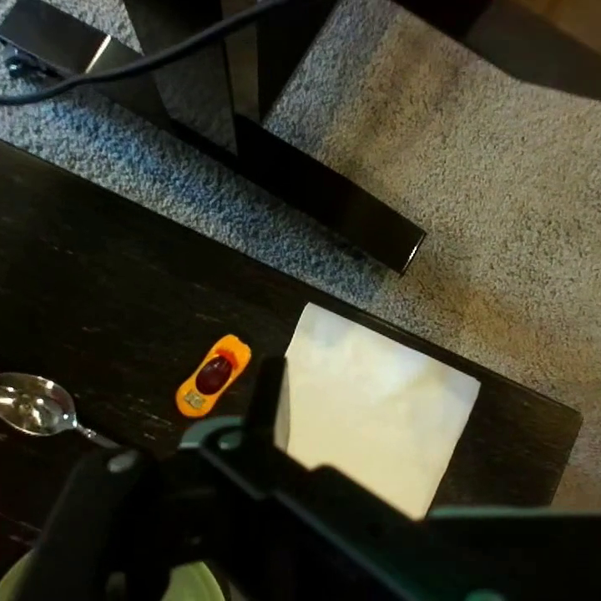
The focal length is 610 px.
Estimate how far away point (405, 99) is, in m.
0.966
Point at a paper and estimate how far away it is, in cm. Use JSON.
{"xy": [386, 392], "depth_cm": 52.0}
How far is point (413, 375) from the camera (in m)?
0.524
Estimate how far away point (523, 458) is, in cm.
53.0
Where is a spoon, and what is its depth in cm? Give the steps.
Location: (31, 403)
Edge pixels: (47, 435), (57, 384)
Span in pixels = sqrt((57 - 47)**2 + (435 - 384)**2) = 52 px
Real span ~ 4.0 cm
Depth = focal length * real span / span in pixels = 610 * 4.0 / 52 = 46.9 cm
